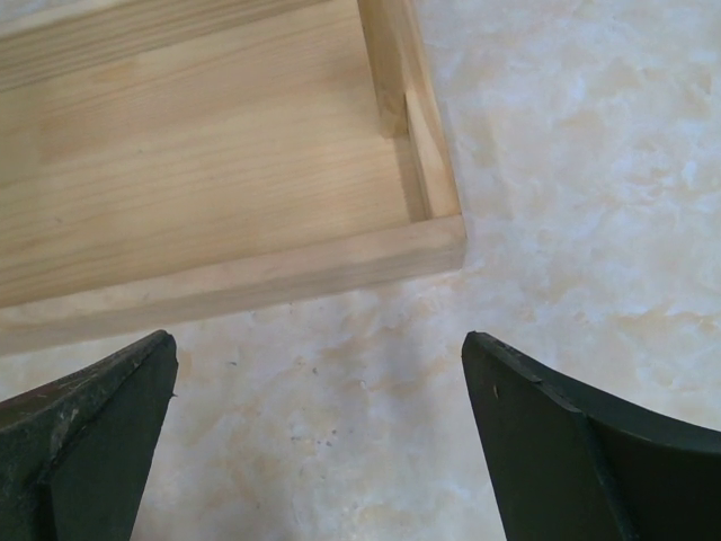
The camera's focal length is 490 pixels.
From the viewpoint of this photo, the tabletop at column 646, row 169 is 29.9 cm away.
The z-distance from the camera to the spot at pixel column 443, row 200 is 25.7 cm.
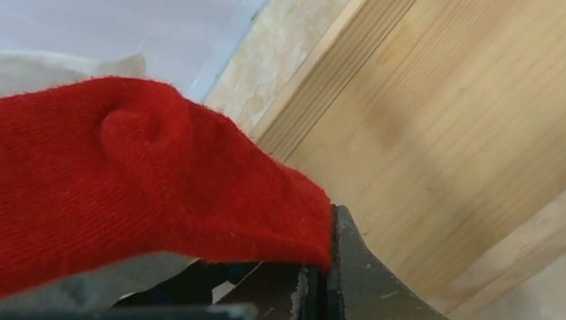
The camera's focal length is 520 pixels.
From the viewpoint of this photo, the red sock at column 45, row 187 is 8.7 cm away.
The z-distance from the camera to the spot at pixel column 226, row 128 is 10.9 cm.
